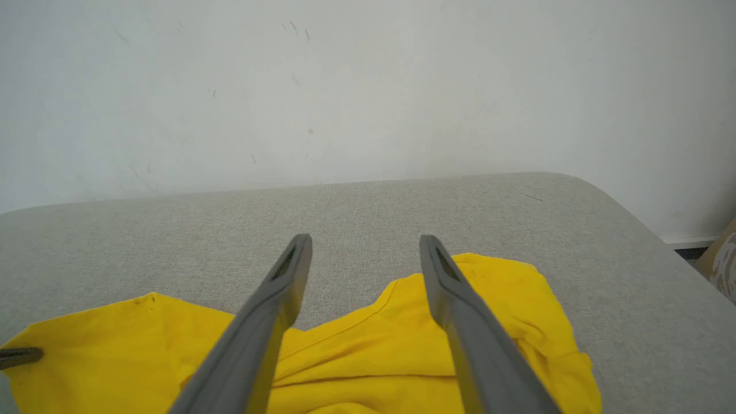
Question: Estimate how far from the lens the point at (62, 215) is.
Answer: ~428 millimeters

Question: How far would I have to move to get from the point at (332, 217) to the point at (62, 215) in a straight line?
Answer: ~446 millimeters

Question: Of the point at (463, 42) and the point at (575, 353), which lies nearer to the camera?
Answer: the point at (575, 353)

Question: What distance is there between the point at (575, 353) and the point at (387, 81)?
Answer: ~439 millimeters

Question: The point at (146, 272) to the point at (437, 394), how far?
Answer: ~302 millimeters

